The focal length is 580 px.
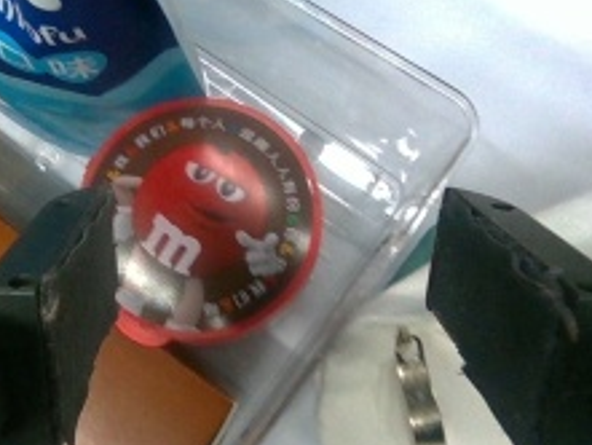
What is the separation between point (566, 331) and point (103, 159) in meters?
0.118

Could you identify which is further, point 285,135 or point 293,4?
point 293,4

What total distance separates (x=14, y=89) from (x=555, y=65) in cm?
21.0

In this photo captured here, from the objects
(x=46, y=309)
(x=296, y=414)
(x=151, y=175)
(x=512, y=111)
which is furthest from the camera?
(x=512, y=111)

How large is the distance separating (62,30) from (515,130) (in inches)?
7.41

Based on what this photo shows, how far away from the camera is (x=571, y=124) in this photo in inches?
9.71

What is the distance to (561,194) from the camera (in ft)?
0.787

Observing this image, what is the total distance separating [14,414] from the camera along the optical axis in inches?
2.73

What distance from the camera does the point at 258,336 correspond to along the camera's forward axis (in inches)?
8.69

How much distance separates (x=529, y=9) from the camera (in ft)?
0.844

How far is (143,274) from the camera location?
14.6 centimetres

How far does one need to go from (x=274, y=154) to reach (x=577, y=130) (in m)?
0.149

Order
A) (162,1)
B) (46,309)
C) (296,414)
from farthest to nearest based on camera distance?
(296,414) → (162,1) → (46,309)

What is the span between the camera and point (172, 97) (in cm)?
16.2

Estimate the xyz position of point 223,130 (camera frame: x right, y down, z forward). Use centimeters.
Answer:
(-2.0, -2.5, 15.5)

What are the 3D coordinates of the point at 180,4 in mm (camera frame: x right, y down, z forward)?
(-51, -96, 249)

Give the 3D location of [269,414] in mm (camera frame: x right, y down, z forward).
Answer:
(-11, 70, 215)

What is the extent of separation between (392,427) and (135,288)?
75mm

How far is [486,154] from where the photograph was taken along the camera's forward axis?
0.242 metres

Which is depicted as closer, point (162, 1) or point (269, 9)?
point (162, 1)

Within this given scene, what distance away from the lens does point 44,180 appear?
228mm

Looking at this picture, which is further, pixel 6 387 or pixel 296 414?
pixel 296 414

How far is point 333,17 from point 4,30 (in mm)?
159
